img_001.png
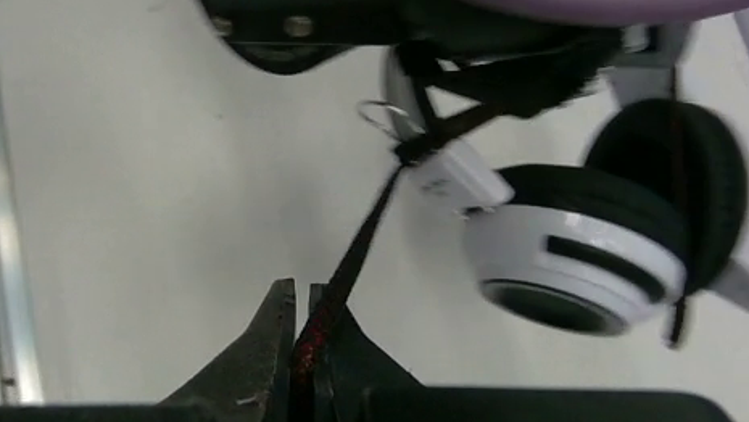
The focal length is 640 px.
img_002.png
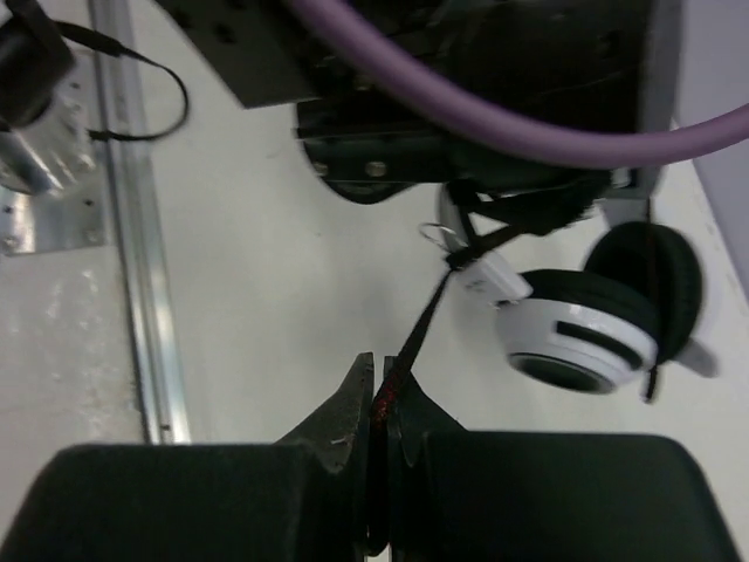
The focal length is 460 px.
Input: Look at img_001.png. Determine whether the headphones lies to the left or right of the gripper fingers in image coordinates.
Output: right
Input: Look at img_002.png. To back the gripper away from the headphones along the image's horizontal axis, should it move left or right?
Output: left
